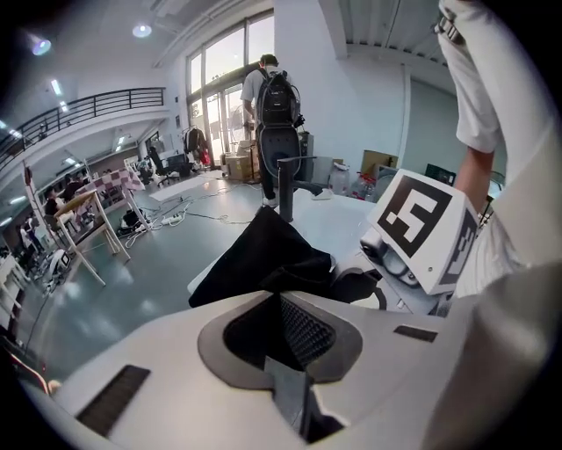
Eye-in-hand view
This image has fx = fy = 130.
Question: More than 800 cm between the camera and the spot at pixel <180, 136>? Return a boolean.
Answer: False

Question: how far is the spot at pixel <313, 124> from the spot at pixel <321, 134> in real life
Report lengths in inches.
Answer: About 10.2 in.

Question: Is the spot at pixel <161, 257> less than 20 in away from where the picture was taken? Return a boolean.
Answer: False

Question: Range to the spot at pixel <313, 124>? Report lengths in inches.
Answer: About 81.4 in.

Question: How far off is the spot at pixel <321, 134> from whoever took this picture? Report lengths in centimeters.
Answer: About 211.1 cm.

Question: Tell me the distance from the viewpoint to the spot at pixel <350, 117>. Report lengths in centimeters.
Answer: About 175.7 cm.

